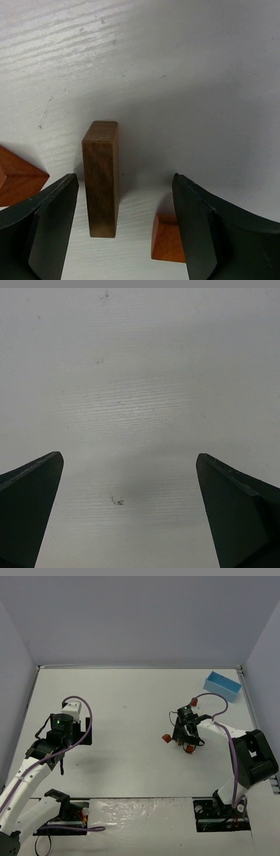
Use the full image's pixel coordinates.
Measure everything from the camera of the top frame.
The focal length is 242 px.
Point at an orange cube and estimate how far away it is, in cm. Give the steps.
Pixel: (168, 241)
Endpoints: (168, 214), (168, 261)
Span in the image = 261 − 214 = 47 px
Real span ≈ 2.8 cm
Distance from the camera = focal length × real span ÷ span in the image = 242 × 2.8 ÷ 47 = 14.4 cm
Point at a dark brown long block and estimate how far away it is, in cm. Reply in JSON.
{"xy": [101, 177], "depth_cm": 11.8}
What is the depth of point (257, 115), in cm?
13.0
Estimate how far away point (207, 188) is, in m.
0.150
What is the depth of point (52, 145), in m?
0.145
